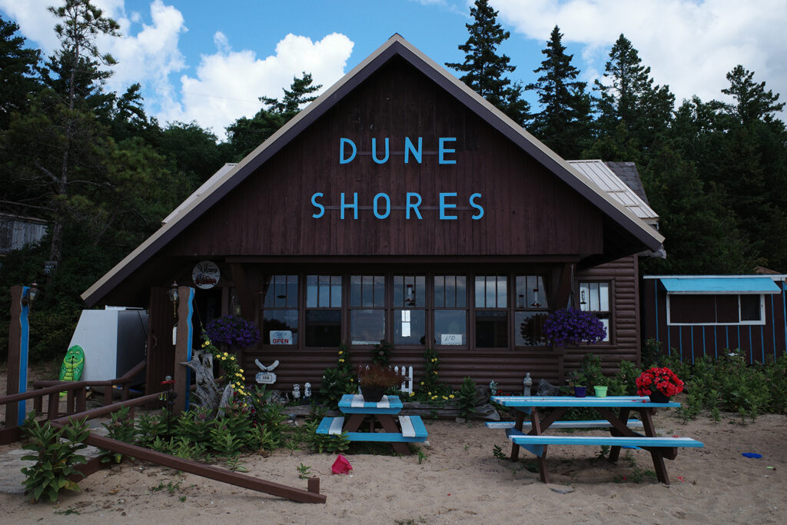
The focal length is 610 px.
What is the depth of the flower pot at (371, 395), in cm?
883.6
